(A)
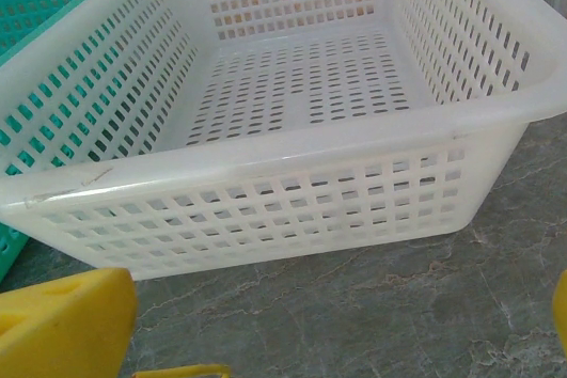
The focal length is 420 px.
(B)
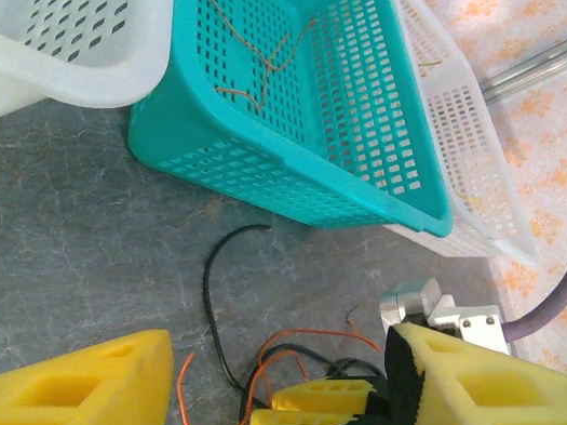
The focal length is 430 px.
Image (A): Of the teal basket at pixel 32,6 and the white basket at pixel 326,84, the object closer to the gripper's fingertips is the white basket.
